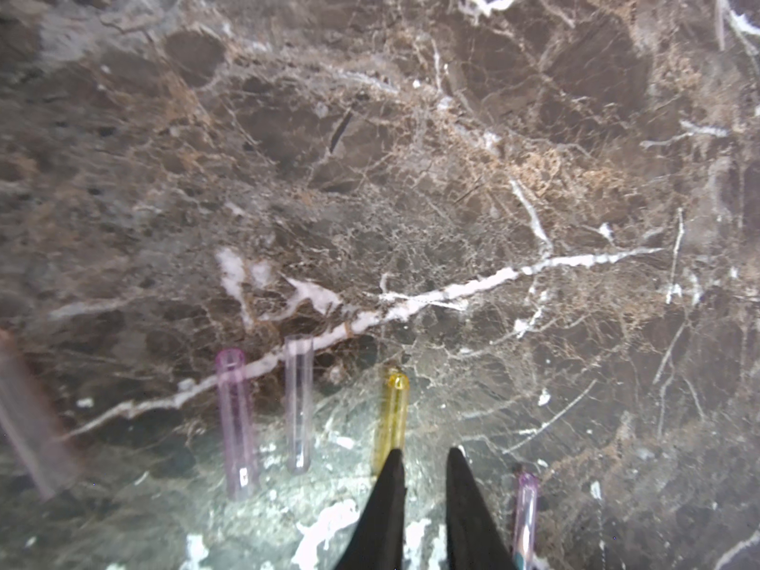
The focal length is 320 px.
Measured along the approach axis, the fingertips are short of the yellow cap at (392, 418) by 0.035 m.
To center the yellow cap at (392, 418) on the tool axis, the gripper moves 0.014 m to the left and 0.021 m down.
